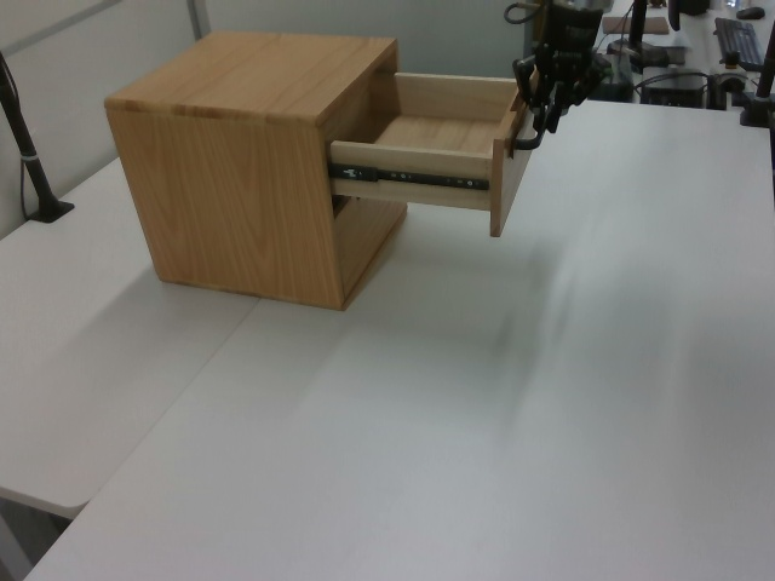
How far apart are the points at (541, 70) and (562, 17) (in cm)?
7.8
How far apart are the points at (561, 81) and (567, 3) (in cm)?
11.6
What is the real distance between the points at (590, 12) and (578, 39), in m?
0.036
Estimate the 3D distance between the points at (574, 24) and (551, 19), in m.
0.033
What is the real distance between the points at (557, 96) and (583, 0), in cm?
15.5
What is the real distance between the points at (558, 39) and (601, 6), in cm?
6.5
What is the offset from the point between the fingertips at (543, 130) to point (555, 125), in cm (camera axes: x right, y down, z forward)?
1.5, -0.4, -1.4
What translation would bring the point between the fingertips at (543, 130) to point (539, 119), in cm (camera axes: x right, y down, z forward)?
-1.0, -1.1, -2.1
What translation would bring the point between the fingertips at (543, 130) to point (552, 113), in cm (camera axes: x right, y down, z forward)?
1.2, -2.3, -1.0
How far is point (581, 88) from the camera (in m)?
1.056
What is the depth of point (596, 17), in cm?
97.8
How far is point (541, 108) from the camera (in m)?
1.057
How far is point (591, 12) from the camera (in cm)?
96.9
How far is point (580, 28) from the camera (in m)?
0.971
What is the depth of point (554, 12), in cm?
97.8
